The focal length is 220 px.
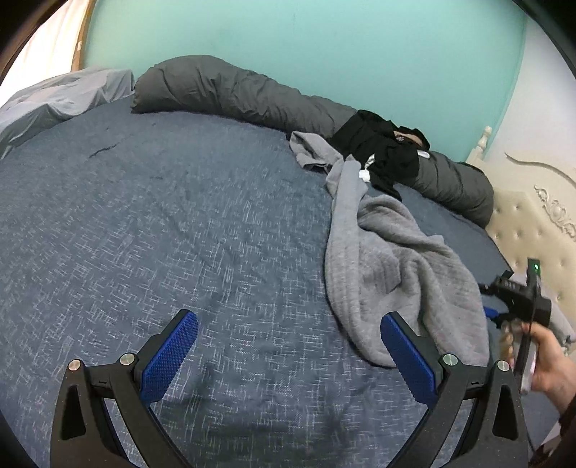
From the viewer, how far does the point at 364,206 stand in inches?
15.58

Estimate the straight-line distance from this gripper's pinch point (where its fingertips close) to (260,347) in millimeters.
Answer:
96

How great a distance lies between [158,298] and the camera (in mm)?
193

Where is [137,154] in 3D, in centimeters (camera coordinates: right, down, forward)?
(-32.7, -19.7, 36.9)

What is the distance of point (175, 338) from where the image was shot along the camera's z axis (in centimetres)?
8.6

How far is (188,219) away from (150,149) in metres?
0.274

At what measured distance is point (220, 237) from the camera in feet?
0.934

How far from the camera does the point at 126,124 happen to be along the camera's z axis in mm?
469

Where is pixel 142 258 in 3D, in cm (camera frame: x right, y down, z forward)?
(-16.7, 1.4, 21.5)

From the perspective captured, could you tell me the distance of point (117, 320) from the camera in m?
0.156

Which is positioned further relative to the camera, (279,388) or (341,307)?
(341,307)

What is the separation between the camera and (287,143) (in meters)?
0.669

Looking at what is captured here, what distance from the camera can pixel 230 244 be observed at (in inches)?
11.07

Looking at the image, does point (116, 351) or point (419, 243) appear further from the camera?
point (419, 243)

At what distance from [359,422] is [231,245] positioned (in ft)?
0.844

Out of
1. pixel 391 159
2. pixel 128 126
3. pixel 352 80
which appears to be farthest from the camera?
pixel 352 80

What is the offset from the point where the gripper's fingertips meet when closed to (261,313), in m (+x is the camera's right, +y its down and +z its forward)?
(-0.028, 0.037, 0.096)

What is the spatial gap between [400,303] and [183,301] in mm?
280

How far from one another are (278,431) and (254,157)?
53.0cm

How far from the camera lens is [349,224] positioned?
32.5 cm

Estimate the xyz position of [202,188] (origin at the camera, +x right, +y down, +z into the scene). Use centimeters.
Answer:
(-14.7, -9.8, 35.2)

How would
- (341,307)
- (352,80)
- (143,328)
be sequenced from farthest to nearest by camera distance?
1. (352,80)
2. (341,307)
3. (143,328)

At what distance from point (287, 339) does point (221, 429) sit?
0.375 feet

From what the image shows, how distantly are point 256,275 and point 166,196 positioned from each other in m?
0.195

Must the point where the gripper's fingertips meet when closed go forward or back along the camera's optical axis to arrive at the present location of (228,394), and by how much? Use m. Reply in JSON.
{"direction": "forward", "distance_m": 0.023}

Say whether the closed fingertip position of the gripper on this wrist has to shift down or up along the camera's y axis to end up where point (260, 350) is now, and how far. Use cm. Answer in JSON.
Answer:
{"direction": "down", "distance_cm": 6.6}

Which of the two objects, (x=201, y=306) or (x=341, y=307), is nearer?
(x=201, y=306)
